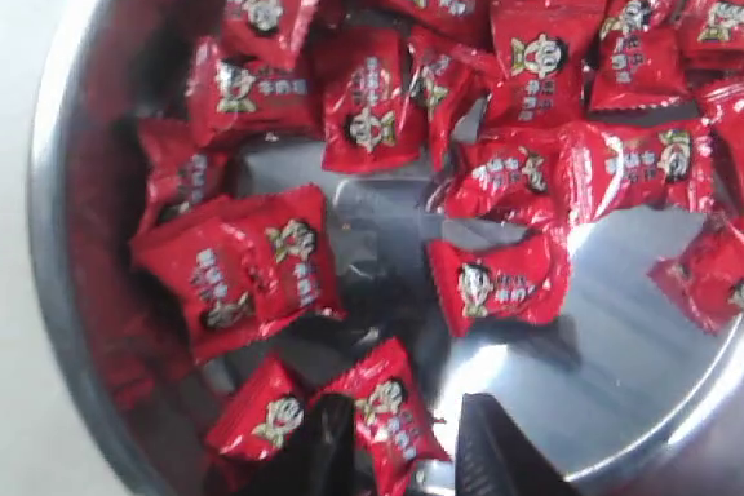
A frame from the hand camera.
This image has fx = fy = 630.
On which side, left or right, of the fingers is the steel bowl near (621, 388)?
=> right
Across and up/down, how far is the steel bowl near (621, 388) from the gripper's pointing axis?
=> right 2.7 inches / down 1.4 inches
